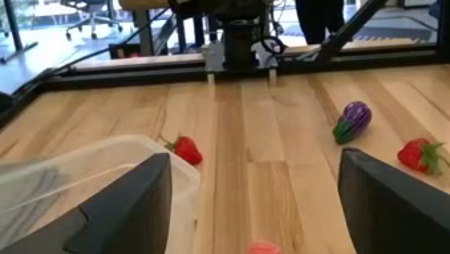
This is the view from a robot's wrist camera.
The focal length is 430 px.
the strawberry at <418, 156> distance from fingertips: 380 millimeters
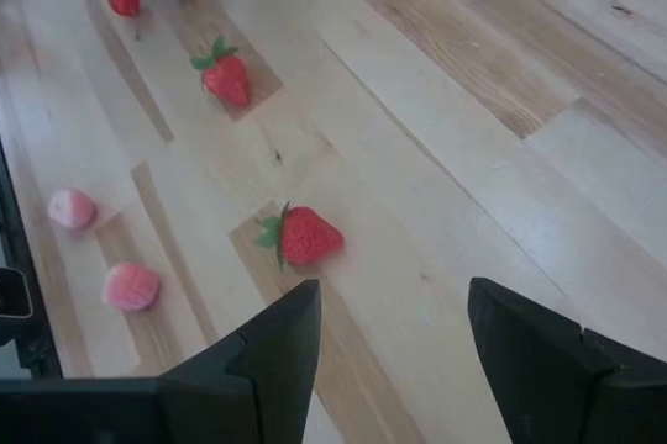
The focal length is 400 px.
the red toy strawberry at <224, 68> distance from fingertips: 238 millimeters
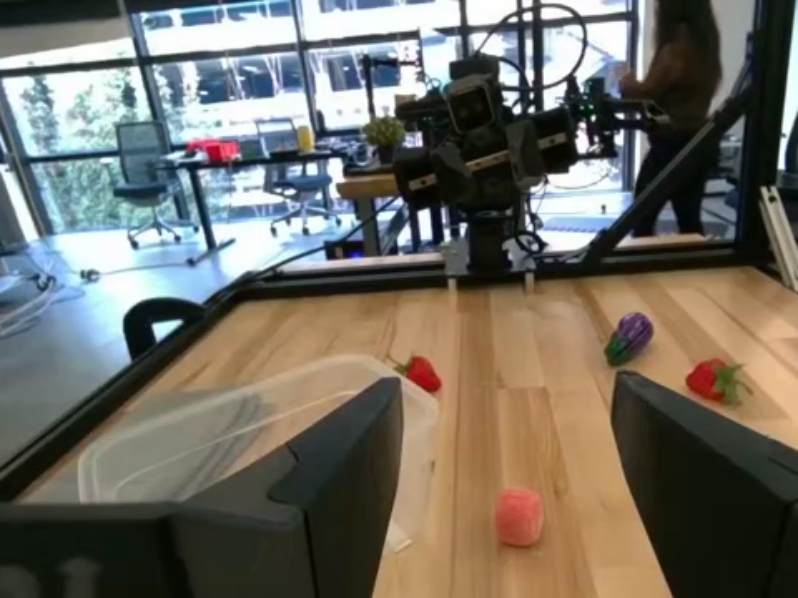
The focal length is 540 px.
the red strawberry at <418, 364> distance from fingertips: 380 millimeters
